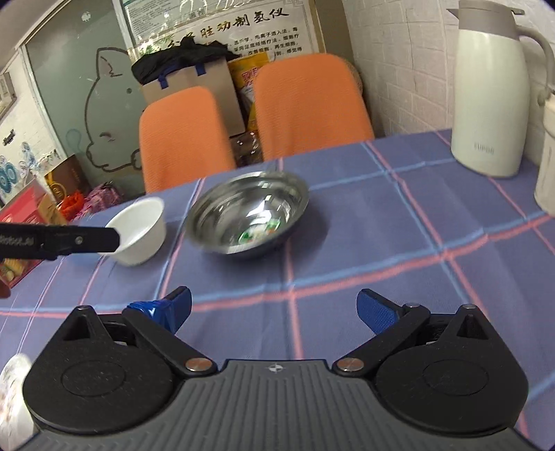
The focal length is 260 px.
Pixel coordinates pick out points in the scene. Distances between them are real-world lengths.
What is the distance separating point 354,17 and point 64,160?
1773mm

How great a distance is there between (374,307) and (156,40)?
55.40 inches

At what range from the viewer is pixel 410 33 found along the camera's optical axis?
1.580 ft

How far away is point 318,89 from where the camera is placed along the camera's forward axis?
741mm

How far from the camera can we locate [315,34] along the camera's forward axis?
0.959m

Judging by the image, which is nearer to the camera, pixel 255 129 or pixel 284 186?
pixel 284 186

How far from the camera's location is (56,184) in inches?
45.35

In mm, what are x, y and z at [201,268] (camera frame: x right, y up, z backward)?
(-85, -46, -278)

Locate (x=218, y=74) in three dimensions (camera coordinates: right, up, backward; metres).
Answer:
(-0.246, 0.639, -0.926)

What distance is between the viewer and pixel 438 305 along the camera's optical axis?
174mm

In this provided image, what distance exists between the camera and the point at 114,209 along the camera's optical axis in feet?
1.547

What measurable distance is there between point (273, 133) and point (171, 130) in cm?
34.8

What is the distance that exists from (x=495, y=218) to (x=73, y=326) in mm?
356

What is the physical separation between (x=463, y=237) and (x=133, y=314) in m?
0.280

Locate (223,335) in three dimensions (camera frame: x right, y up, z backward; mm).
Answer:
(-46, -94, -208)

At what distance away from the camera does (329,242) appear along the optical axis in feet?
0.863

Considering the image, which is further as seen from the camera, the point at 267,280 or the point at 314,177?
the point at 314,177

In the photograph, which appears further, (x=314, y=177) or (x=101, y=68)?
(x=101, y=68)

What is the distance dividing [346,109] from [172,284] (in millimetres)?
744

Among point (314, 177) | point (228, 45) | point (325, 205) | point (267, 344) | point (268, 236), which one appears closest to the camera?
point (267, 344)

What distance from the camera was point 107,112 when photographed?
1163mm

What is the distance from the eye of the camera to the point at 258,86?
0.746 m

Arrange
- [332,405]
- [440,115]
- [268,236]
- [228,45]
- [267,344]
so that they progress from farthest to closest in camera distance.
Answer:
1. [228,45]
2. [440,115]
3. [268,236]
4. [267,344]
5. [332,405]
